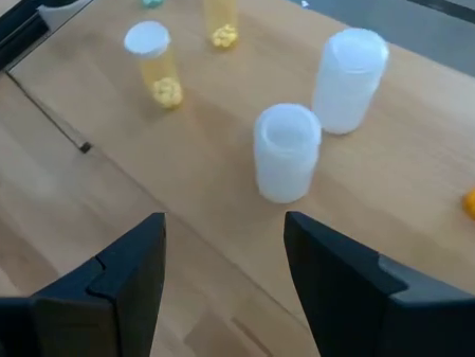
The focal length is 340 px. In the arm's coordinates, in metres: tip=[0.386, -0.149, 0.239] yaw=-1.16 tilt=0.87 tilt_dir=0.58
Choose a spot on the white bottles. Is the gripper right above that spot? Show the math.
White bottles: at (287, 149)
Going straight down, the gripper lands at: (252, 281)
Error right in the picture: about 0.023 m
Error up in the picture: about 0.049 m
Picture right, in the arm's axes = (cos(yaw), sin(yaw)) = (cos(-1.16), sin(-1.16)) = (0.399, -0.917)
Picture up, in the arm's axes = (-sin(yaw), cos(yaw)) = (0.917, 0.399)
Move = error right * picture right + error up * picture up = 0.023 * (0.399, -0.917) + 0.049 * (0.917, 0.399) = (0.054, -0.002) m
New position = tip + move = (0.386, -0.149) + (0.054, -0.002) = (0.440, -0.151) m
Distance to move = sqrt(0.054^2 + (-0.002)^2) = 0.054 m
Lined up (within 0.02 m)? 0.054 >= 0.02, so no
